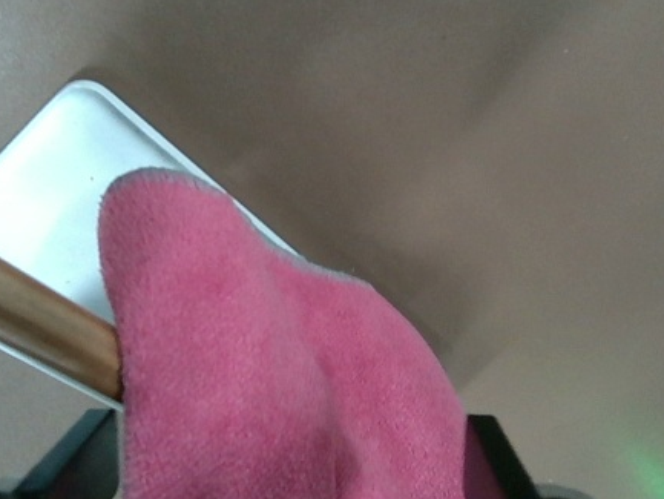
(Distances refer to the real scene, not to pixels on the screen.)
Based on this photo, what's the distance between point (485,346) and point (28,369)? 0.222 m
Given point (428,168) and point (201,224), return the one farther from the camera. point (428,168)
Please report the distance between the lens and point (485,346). 0.322 m
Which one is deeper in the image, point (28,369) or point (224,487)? point (28,369)
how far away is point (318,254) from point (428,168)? 0.060 m
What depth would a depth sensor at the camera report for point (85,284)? 0.229 m
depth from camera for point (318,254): 0.261 m
